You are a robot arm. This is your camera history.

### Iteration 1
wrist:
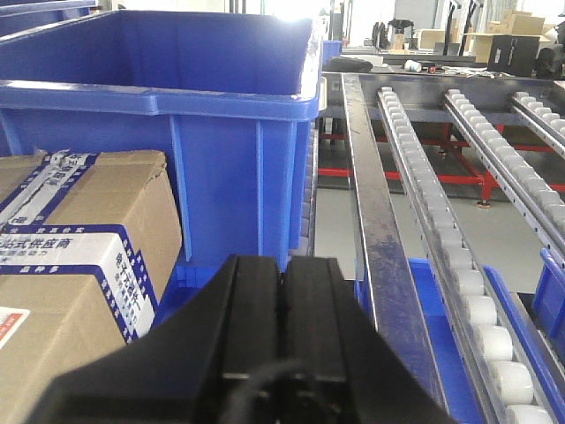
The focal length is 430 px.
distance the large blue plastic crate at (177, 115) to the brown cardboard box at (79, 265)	12.0 cm
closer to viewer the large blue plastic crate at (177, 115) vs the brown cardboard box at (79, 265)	the brown cardboard box
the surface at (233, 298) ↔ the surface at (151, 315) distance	26.3 cm

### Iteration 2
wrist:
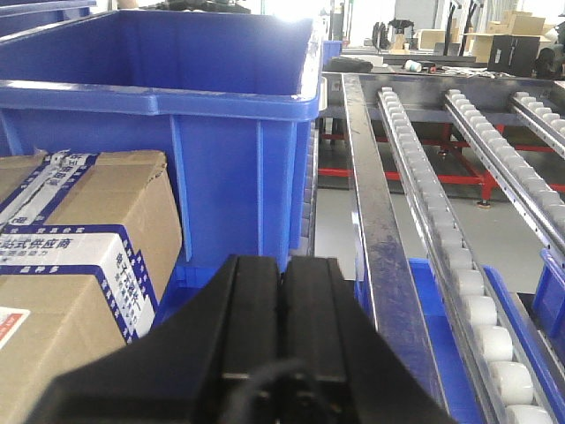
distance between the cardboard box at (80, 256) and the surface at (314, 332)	20.2 cm
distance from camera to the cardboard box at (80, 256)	24.9 cm

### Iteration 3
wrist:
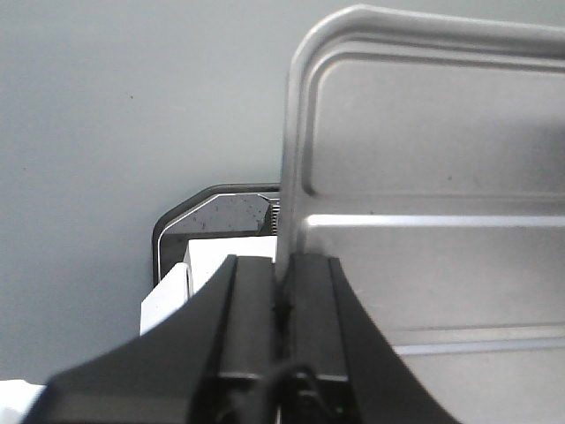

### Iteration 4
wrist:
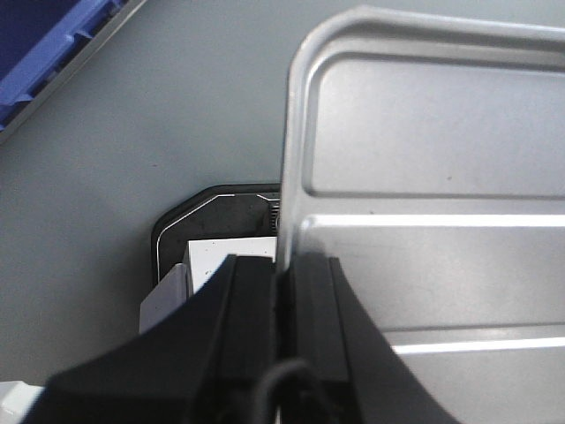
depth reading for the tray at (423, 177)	14.8 cm

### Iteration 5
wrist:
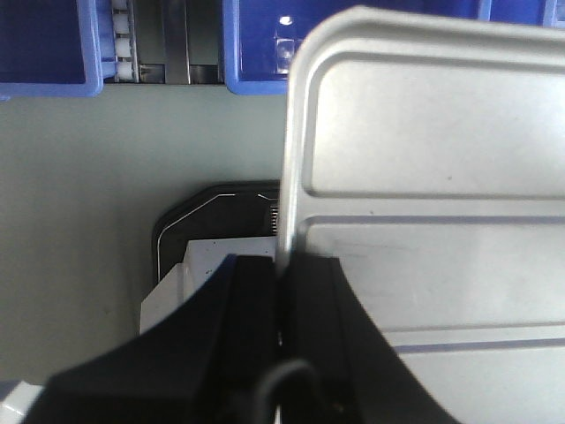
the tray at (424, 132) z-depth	12.8 cm
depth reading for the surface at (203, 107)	94.5 cm
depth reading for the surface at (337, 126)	12.4 cm
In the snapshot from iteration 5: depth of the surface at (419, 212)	13.5 cm
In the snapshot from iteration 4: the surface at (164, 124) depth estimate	91.6 cm
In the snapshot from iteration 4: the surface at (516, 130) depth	15.1 cm
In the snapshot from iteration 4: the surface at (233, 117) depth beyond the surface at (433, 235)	81.1 cm
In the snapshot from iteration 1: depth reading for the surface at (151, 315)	33.6 cm
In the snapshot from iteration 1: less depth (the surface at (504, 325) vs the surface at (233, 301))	the surface at (233, 301)
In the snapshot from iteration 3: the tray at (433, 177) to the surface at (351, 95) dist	3.8 cm
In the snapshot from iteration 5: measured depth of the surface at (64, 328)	104.6 cm
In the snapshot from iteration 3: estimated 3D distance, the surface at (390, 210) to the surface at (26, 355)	108.9 cm
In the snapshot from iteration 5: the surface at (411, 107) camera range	12.6 cm
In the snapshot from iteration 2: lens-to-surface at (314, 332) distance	8.4 cm
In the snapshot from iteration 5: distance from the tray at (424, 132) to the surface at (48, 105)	103.1 cm
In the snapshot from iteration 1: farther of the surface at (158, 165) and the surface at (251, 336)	the surface at (158, 165)
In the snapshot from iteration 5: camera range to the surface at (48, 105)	98.2 cm
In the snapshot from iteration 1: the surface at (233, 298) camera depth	9.7 cm
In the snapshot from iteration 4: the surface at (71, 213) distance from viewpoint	92.7 cm
